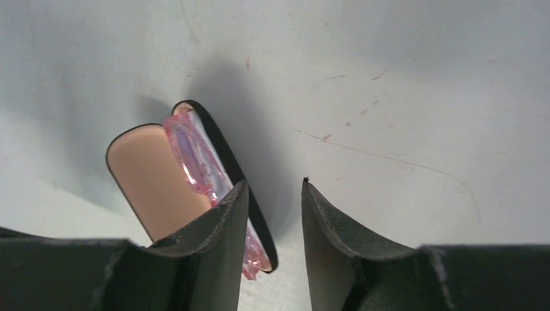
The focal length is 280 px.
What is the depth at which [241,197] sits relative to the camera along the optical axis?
118 millimetres

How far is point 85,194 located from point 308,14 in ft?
0.951

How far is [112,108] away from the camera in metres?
0.266

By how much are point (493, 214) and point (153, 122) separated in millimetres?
302

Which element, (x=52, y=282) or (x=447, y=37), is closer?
(x=52, y=282)

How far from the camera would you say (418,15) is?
195 mm

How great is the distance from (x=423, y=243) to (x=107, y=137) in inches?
12.24

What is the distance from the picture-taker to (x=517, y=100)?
19.7 centimetres

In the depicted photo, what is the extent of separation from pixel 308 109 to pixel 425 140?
3.72 inches

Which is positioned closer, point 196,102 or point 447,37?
point 447,37

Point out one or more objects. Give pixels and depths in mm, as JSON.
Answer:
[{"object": "case", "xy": [146, 178], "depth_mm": 237}]

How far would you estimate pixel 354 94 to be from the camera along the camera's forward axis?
0.218 meters

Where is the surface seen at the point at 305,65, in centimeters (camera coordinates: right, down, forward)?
(2.2, -7.1, 22.0)

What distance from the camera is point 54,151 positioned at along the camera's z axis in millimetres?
295

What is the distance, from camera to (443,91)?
0.671ft

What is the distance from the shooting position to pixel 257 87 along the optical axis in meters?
0.232

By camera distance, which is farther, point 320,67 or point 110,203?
point 110,203

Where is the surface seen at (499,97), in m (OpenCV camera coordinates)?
(0.159, -0.042, 0.198)
